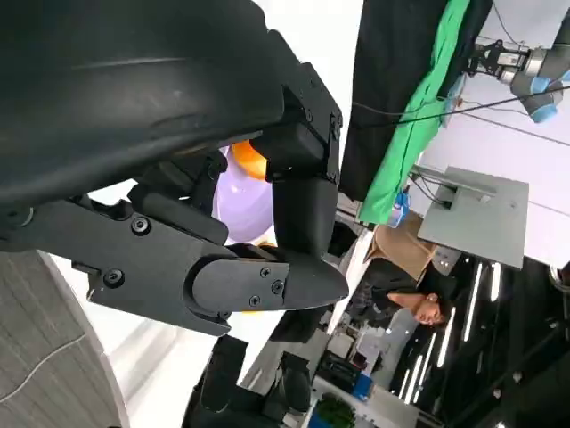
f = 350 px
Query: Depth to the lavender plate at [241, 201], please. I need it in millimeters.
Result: 391mm.
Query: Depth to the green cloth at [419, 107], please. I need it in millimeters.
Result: 800mm.
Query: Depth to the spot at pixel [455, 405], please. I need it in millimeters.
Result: 4492mm.
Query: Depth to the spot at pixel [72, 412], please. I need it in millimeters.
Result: 1275mm.
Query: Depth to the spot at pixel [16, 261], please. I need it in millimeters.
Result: 881mm.
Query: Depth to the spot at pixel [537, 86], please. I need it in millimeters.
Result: 1082mm.
